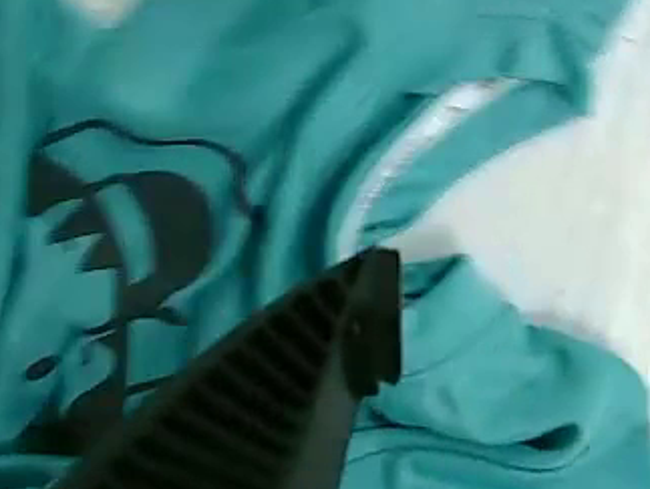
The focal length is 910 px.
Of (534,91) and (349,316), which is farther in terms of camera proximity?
(534,91)

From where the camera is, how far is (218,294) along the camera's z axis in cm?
28.0

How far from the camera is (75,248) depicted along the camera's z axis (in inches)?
10.91

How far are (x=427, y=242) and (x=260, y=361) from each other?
0.526 feet

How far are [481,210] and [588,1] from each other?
70mm

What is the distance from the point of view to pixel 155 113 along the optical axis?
261 mm

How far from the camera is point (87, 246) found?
0.277m

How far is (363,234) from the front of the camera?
257 millimetres

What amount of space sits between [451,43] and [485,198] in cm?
4.9

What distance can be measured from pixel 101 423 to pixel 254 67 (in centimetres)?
12.2

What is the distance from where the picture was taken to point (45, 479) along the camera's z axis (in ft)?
0.917

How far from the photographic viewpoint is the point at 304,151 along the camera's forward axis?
9.80 inches

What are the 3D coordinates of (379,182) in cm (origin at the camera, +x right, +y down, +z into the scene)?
(1.5, -1.7, 25.1)

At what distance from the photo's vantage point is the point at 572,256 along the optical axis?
25.3 centimetres

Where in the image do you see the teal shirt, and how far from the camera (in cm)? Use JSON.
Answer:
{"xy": [304, 69], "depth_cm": 24.5}

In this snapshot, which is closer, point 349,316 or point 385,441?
point 349,316

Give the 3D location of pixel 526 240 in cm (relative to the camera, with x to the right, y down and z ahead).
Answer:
(5.7, -0.1, 25.6)
